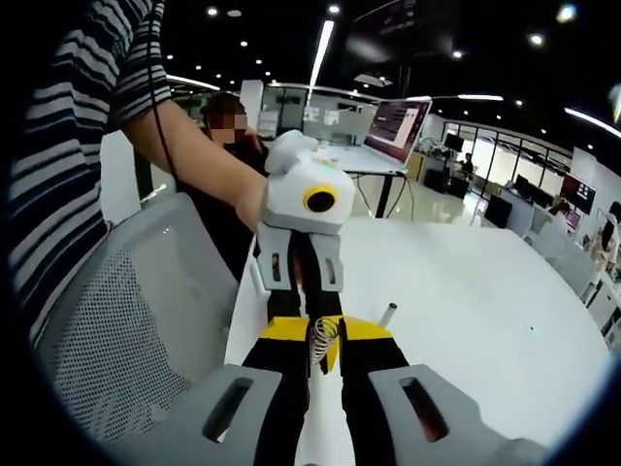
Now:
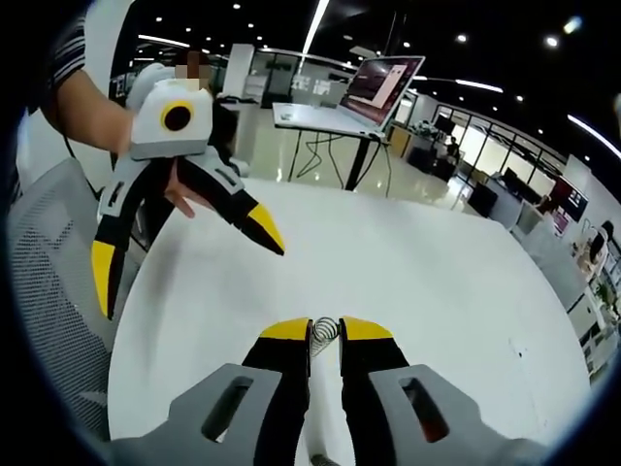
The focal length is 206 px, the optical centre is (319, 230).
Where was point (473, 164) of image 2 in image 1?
[486, 177]
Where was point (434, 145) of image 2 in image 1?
[446, 164]
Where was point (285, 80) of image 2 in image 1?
[296, 113]
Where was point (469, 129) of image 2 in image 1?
[477, 142]
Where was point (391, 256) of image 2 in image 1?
[423, 266]
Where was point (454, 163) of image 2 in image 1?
[467, 179]
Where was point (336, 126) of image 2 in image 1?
[367, 167]
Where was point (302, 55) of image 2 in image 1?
[309, 88]
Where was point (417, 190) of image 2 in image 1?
[436, 211]
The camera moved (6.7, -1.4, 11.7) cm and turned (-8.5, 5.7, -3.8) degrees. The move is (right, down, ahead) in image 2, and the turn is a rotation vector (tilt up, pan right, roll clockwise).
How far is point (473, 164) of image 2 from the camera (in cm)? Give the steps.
Same point in image 1: (486, 177)
Lens distortion: too large to triangulate
Depth by eye ≈ 406.8 cm
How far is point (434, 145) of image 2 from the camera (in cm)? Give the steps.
Same point in image 1: (446, 164)
Lens distortion: too large to triangulate
Depth by eye ≈ 398.2 cm
